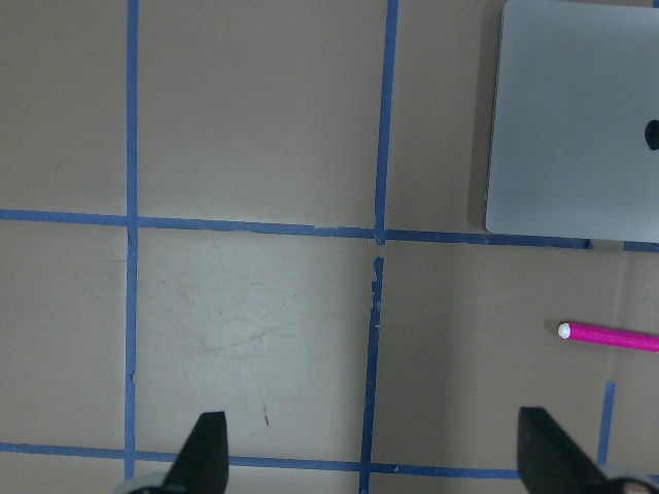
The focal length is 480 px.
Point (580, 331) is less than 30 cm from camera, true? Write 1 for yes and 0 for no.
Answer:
0
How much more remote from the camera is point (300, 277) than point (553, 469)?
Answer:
about 34.9 cm
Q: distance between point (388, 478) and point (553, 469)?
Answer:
about 41.2 cm
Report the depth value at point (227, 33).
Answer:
about 44.5 cm
